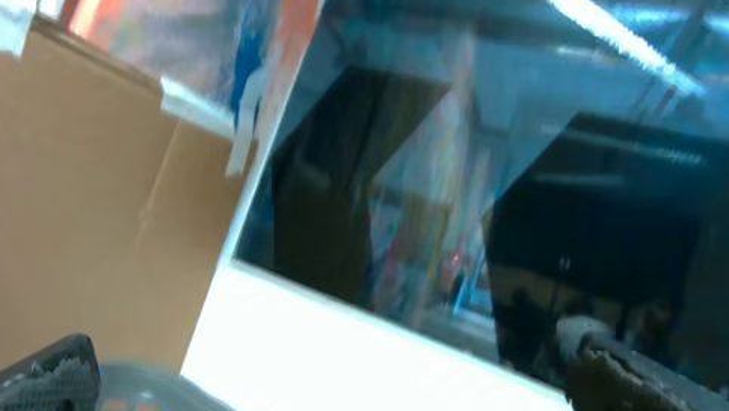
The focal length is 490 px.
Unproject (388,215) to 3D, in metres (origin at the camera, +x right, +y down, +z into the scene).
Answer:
(0.040, 0.016, 0.856)

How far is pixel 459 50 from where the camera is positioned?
0.87 metres

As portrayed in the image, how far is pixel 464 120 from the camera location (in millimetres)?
844

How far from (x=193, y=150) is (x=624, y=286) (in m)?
0.67

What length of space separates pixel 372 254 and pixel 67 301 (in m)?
0.47

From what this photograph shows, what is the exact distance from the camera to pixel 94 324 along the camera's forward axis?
65.6 cm

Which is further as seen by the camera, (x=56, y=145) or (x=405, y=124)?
(x=405, y=124)

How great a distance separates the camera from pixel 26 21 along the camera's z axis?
45.6 cm

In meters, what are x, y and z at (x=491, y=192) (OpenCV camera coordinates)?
(0.204, -0.021, 0.812)

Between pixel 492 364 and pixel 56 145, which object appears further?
pixel 492 364

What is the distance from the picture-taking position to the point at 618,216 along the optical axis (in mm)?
757

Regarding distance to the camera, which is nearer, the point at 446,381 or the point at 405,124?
the point at 446,381

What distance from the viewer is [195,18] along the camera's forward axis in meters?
0.67

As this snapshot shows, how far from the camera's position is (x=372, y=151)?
882 millimetres

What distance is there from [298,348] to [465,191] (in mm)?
386

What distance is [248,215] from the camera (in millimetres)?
926

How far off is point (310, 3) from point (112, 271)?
59.4 centimetres

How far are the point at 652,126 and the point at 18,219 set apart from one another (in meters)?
0.86

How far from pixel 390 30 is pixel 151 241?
561mm

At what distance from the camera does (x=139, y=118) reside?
62.5 cm

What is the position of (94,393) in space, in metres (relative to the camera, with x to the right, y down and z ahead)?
(-0.053, 0.037, 0.094)

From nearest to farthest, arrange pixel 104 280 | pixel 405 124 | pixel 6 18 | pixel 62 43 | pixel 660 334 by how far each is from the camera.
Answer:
pixel 6 18
pixel 62 43
pixel 104 280
pixel 660 334
pixel 405 124

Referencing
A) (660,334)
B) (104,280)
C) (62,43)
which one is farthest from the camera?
(660,334)
